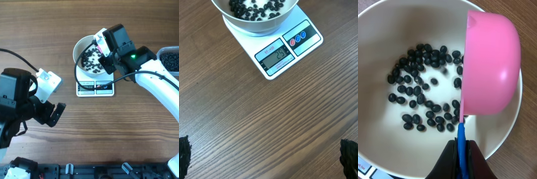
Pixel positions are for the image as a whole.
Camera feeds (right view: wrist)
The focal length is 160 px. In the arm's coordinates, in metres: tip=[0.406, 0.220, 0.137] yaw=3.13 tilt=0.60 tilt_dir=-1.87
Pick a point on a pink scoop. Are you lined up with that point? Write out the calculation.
Pink scoop: at (491, 69)
Spot straight below the gripper: (446, 130)
Error right in the picture ~ 0.012 m
Error up in the picture ~ 0.042 m
Picture right, in the arm's axes = (cos(yaw), sin(yaw)) = (cos(3.13), sin(3.13)) = (-1.000, 0.012)
Picture up, in the arm's axes = (-sin(yaw), cos(yaw)) = (-0.012, -1.000)
Move = error right * picture right + error up * picture up = 0.012 * (-1.000, 0.012) + 0.042 * (-0.012, -1.000) = (-0.013, -0.042) m
Target = tip + move = (0.406, 0.220) + (-0.013, -0.042) = (0.393, 0.178) m
Distance to move = sqrt((-0.013)**2 + (-0.042)**2) = 0.044 m
Lined up (within 0.02 m)? 0.044 >= 0.02, so no
